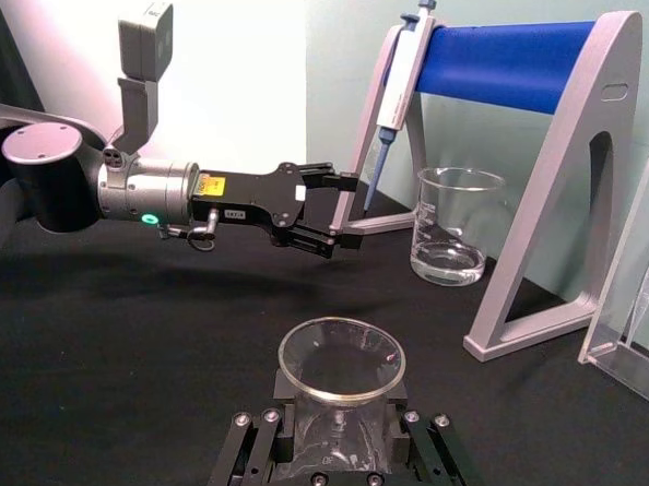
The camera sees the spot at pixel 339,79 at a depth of 0.873 meters.
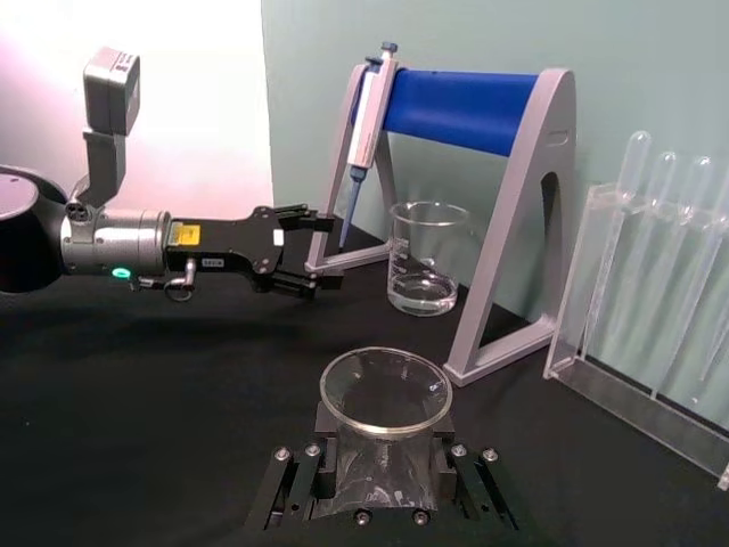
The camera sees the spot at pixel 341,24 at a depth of 0.721 meters.
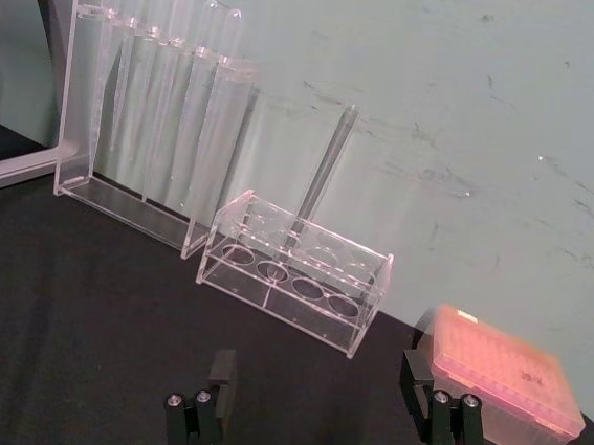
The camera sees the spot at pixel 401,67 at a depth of 0.347 meters.
